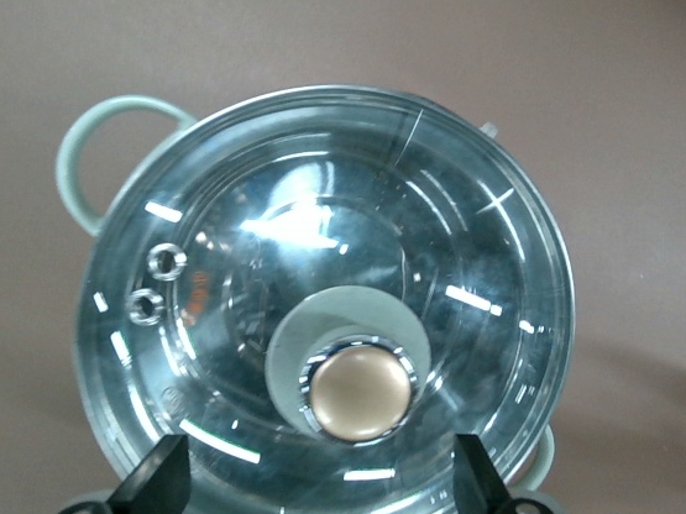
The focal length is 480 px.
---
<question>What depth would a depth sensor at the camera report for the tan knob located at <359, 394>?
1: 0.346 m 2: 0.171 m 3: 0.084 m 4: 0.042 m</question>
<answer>2</answer>
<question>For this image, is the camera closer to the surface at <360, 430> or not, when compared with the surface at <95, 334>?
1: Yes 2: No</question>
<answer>1</answer>
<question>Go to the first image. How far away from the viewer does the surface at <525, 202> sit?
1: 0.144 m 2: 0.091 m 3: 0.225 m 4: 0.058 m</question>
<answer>3</answer>
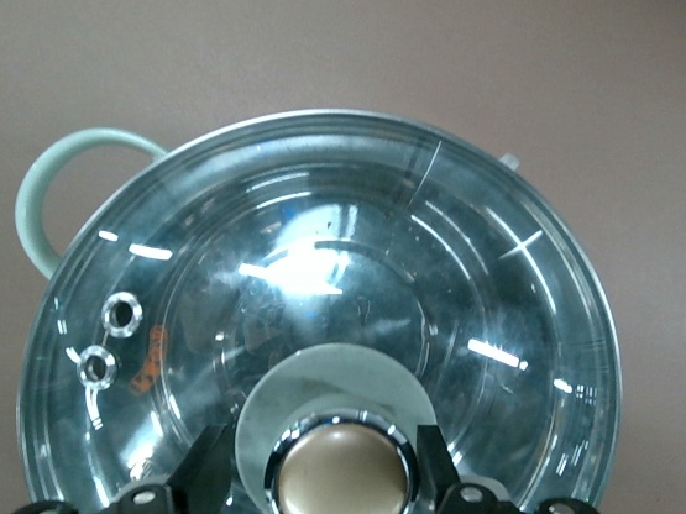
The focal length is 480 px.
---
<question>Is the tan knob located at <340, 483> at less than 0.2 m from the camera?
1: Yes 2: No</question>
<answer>1</answer>
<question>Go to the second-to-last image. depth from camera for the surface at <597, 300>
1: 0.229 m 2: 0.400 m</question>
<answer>2</answer>
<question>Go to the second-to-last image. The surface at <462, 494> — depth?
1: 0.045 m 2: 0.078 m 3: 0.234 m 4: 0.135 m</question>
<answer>4</answer>
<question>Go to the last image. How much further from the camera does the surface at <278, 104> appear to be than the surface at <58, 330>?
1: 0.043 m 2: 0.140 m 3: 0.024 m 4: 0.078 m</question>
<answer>2</answer>
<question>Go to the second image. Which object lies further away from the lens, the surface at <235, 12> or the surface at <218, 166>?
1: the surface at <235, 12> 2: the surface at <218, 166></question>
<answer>1</answer>
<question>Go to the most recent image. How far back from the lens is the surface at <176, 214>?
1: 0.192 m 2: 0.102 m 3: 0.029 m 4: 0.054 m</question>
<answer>1</answer>
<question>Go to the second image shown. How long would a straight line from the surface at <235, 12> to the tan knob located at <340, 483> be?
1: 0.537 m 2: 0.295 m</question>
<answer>2</answer>
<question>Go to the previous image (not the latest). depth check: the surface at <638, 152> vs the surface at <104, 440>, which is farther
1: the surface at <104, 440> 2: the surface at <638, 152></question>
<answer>2</answer>
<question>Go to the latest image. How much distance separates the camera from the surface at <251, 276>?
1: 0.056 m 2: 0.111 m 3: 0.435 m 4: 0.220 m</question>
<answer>4</answer>
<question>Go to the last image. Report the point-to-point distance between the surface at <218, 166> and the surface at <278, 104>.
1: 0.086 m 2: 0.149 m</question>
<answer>2</answer>
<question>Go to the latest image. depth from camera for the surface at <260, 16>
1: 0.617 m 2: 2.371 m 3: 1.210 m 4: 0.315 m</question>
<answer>4</answer>
